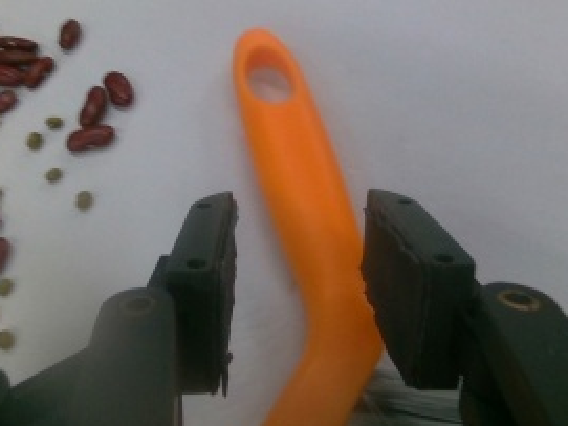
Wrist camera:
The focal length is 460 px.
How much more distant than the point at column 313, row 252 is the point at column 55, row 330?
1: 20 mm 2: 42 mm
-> 1
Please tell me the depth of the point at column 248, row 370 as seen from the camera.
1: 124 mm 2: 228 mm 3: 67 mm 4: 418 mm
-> 1
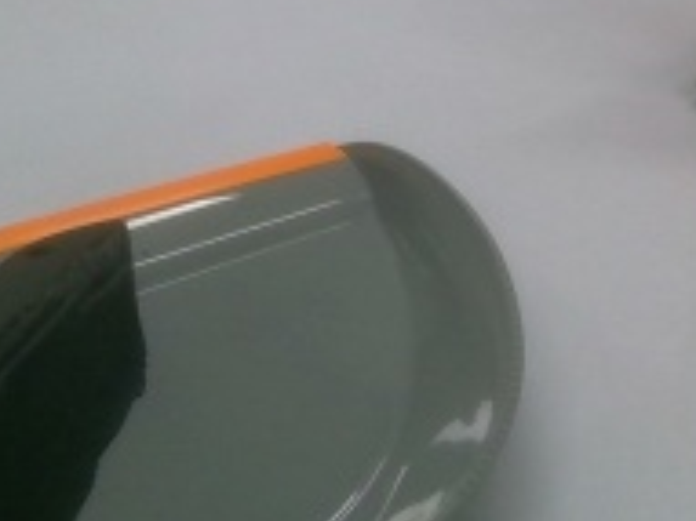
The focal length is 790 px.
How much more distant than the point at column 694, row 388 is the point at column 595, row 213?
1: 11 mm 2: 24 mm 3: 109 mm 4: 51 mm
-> 4
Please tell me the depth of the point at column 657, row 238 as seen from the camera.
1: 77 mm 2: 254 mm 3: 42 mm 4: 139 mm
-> 2
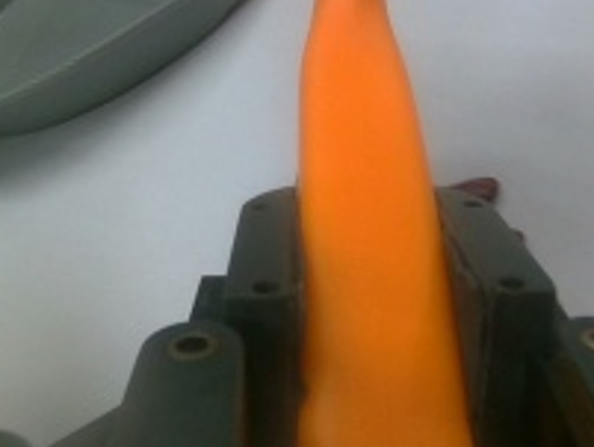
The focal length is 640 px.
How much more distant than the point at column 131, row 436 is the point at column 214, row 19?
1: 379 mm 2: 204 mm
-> 2
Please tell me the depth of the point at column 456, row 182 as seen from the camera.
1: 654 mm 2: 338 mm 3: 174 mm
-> 3
